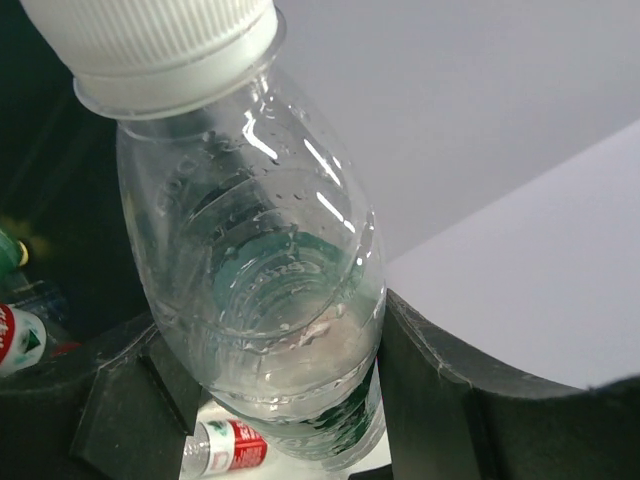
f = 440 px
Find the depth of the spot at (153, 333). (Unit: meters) 0.100 m
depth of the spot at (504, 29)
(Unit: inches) 19.4 in
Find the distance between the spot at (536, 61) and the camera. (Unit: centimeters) 56.4 cm
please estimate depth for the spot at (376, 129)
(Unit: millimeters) 580 mm
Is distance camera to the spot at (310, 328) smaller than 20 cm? yes
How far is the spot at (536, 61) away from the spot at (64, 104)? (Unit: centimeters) 54.5 cm
